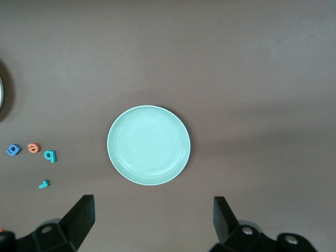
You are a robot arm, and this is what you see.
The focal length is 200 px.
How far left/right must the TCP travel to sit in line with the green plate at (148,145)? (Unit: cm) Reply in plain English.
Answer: About 3.7 cm to the left, I think.
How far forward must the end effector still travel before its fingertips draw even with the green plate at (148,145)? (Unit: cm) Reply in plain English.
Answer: 33.9 cm.
